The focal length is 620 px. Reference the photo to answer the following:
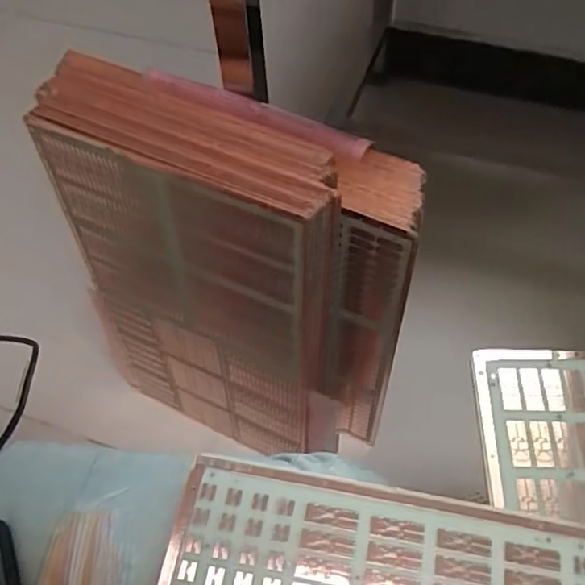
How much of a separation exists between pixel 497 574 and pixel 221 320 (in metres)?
0.347

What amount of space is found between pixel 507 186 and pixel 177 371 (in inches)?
20.01

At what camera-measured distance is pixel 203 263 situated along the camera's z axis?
50.8cm

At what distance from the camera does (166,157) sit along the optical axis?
1.446 feet

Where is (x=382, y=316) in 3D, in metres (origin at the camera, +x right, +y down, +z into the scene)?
(0.082, 0.022, 0.566)

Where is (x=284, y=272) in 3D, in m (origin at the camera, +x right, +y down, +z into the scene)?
(-0.006, -0.015, 0.463)

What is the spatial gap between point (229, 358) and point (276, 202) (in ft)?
0.816

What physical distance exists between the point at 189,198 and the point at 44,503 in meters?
0.227

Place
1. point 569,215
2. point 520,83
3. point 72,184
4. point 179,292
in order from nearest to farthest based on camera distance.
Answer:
point 72,184 → point 179,292 → point 569,215 → point 520,83

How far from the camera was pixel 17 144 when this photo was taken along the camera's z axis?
111.8cm

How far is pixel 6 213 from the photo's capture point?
1191 mm

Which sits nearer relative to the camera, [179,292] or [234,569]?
[234,569]

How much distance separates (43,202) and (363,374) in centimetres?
79.8

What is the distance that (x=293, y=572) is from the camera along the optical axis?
0.273 metres

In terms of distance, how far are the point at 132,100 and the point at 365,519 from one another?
1.168 feet

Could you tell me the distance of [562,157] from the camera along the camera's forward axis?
1.083 meters

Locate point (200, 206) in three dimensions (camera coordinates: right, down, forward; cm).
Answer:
(-6.8, -6.3, 45.2)

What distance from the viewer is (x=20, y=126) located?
1.090 metres

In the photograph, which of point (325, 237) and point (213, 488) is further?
point (325, 237)

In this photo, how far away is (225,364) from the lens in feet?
2.092

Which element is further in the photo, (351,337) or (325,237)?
(351,337)

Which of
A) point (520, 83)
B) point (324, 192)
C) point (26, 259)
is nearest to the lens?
point (324, 192)

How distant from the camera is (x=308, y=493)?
291 mm
